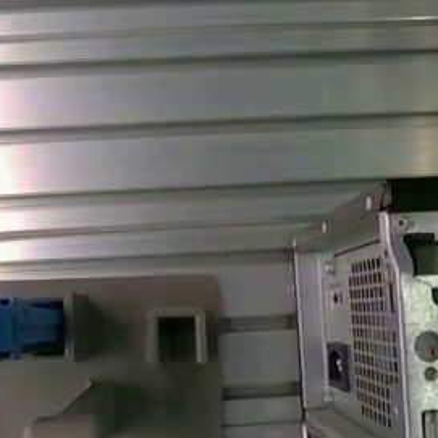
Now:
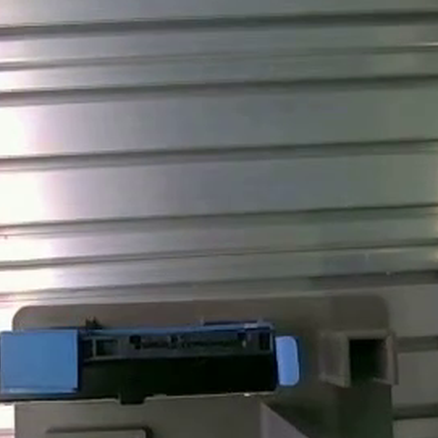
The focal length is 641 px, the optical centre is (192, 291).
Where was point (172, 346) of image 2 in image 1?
out of view
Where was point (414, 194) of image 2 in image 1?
[248, 174]
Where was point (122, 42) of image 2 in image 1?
out of view
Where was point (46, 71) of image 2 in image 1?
out of view
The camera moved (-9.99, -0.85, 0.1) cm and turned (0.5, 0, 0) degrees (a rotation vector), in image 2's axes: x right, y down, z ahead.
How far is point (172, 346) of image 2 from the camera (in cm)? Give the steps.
Same point in image 1: out of view, so can't triangulate
Depth: about 22.1 cm
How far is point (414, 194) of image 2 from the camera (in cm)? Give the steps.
Same point in image 1: (248, 174)
Lens distortion: small
Corrected for the turn = (248, 174) rotated by (-0.5, 0, 0) degrees = (248, 180)
Shift in x = 248 - 414 = -166 px
Pixels from centre = 248 - 192 = 56 px
Depth = (focal length * move right - pixels from centre * move ahead) / shift = (641 * (-9.99) - 56 * 0.1) / (-166) = (-6403.59 - 5.6) / (-166) = -6409.19 / (-166) = 38.6 cm
